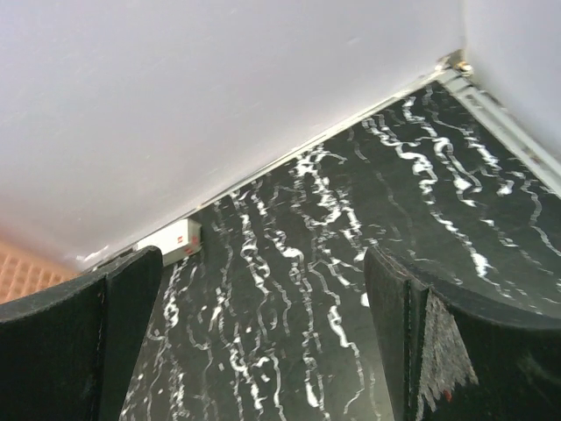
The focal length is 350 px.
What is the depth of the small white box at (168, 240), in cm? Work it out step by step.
Physical span ~ 6.2 cm
Endpoints: (163, 228), (178, 260)
Span in pixels = sqrt((178 - 163)**2 + (260 - 228)**2) = 35 px
Distance from the camera = focal length * physical span / span in pixels = 350 * 6.2 / 35 = 62.0 cm
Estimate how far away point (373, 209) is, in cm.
48.0
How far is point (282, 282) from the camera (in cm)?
48.4
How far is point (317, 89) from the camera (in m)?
0.554
